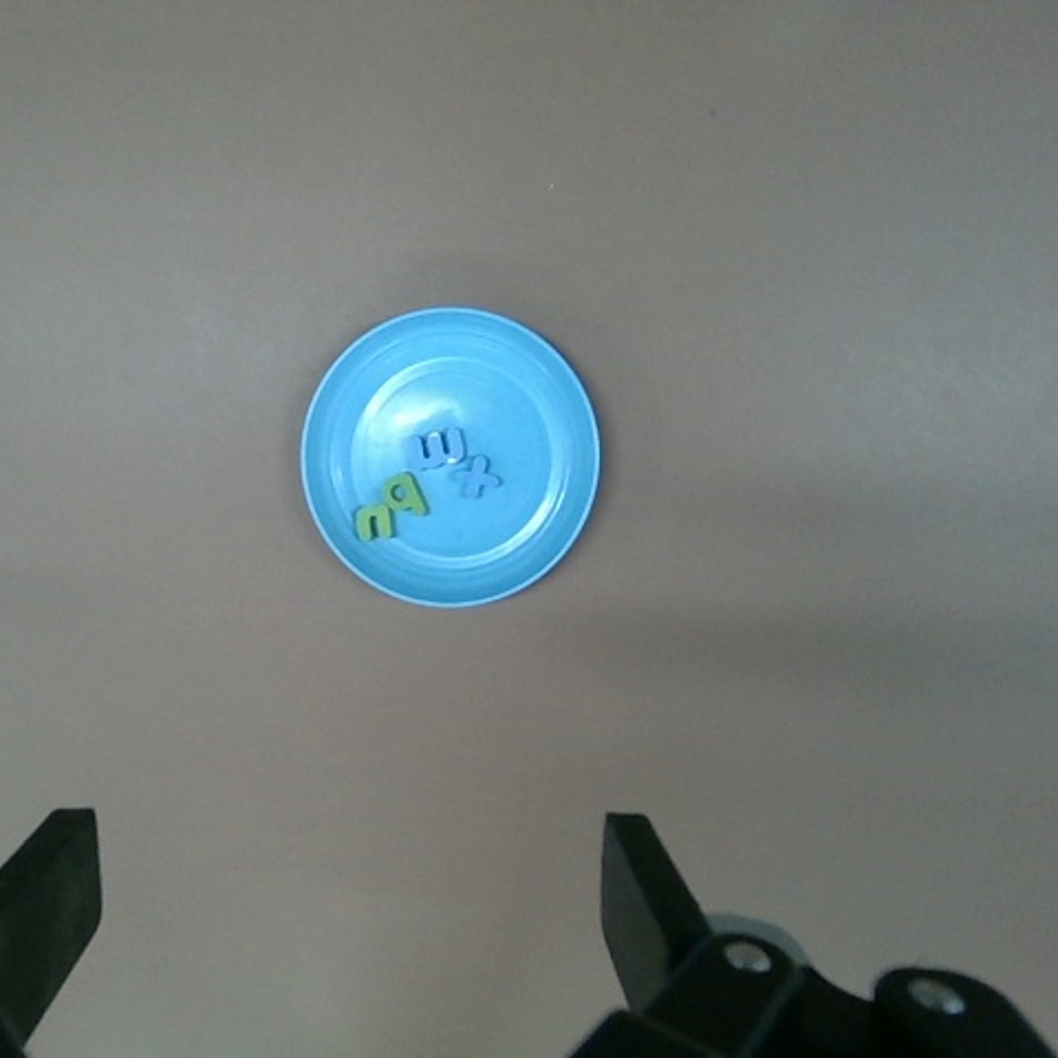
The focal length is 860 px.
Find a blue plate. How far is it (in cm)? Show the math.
Pixel: (448, 457)
Opposite edges: (450, 309), (450, 605)
Size in the image = 605 - 309 = 296 px
Actual size ≈ 19.8 cm
Depth = focal length × actual size / size in the image = 860 × 19.8 / 296 = 57.5 cm
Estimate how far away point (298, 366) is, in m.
0.599
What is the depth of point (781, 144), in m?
0.540
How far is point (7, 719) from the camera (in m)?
0.666
